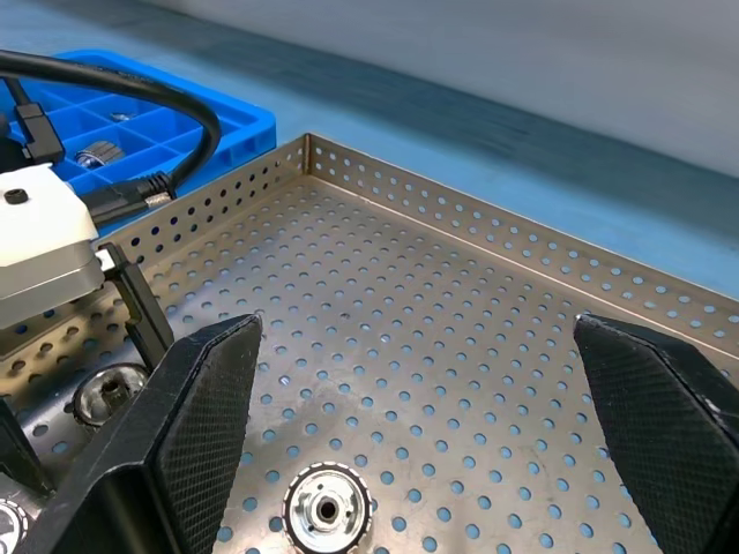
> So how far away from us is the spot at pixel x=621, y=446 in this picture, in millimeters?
82 millimeters
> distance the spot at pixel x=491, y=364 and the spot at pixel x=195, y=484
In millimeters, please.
232 millimeters
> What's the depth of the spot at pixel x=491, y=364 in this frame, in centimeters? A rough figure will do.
27 centimeters
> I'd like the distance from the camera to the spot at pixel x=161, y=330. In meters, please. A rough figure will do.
0.22 meters
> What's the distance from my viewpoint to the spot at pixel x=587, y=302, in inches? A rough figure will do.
13 inches
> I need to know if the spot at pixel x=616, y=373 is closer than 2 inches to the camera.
nope
